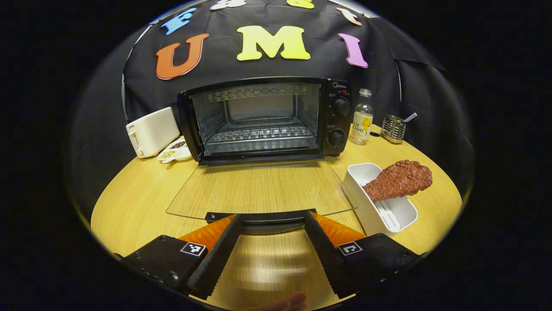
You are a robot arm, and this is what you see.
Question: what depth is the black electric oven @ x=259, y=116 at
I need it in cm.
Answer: 42.5 centimetres

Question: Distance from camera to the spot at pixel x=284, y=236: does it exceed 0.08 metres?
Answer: yes

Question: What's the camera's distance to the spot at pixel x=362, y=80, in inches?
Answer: 19.8 inches

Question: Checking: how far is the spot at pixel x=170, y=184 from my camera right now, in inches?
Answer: 9.3 inches

